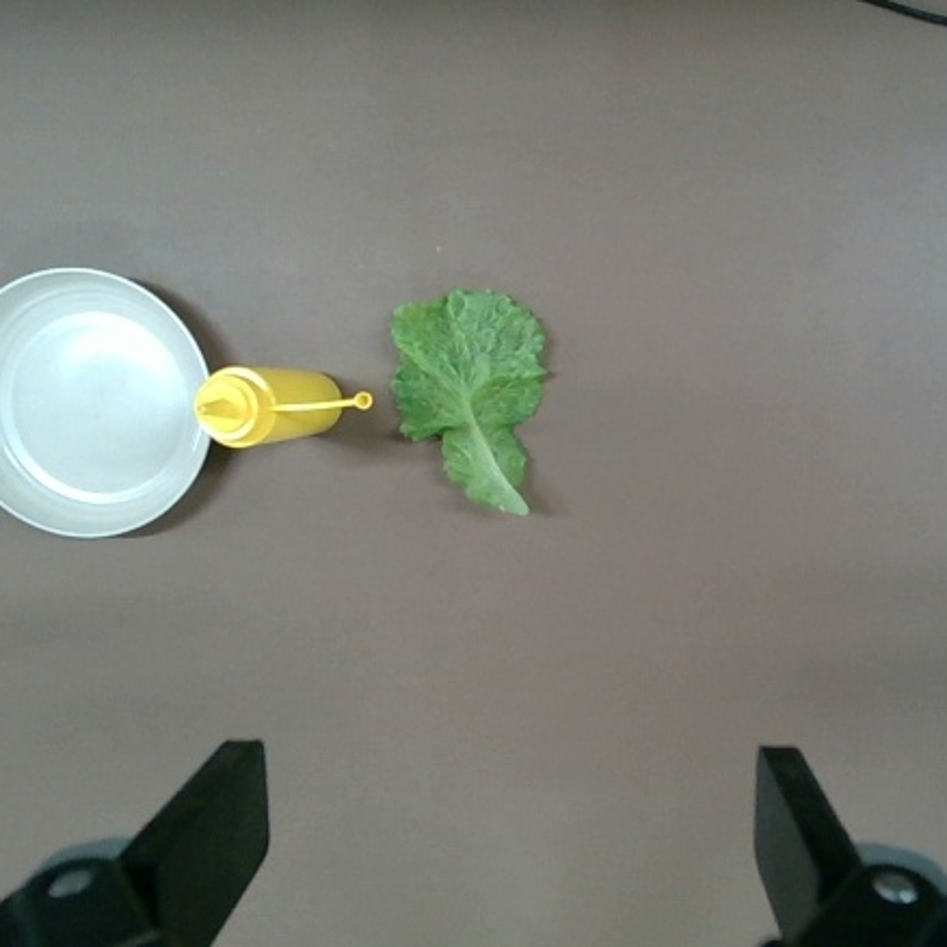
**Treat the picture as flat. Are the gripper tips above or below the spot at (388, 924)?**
Above.

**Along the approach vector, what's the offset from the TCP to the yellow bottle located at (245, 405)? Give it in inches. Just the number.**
12.8

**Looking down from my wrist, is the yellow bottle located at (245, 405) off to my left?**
Yes.

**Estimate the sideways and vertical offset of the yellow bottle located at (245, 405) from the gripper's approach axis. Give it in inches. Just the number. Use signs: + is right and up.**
(-6.9, 2.2)

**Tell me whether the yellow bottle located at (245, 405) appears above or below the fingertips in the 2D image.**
Above.

